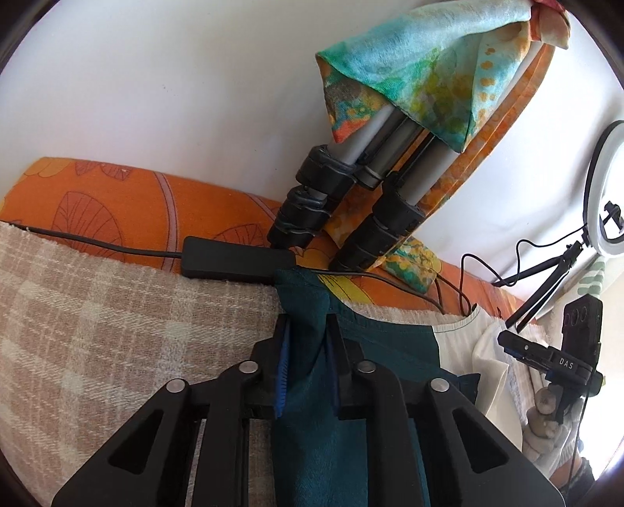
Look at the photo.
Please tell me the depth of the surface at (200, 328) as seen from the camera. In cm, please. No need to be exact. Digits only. 10
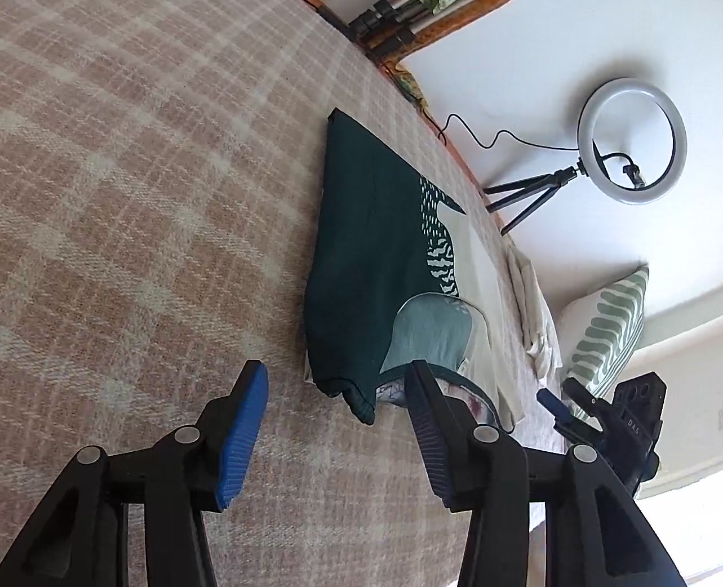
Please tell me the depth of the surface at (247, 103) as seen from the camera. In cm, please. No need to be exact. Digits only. 18
